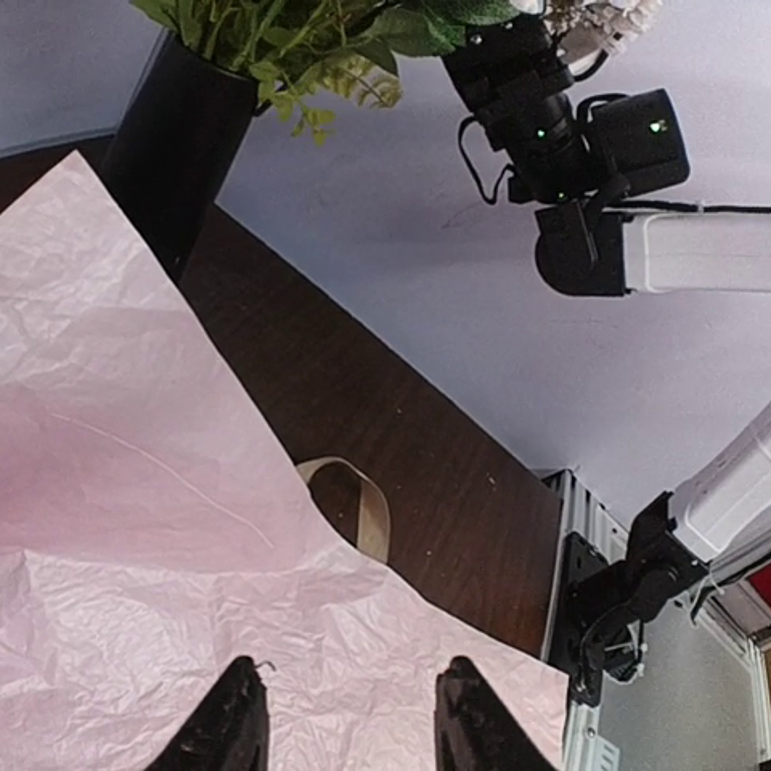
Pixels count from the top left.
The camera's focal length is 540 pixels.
- Which way, left or right, should a helper shove the black vase, as seen by the camera, so the gap between it and the gripper shrinks?
- Right
- If the camera panned left, would the black vase's distance from the centre of the view grow?
- No
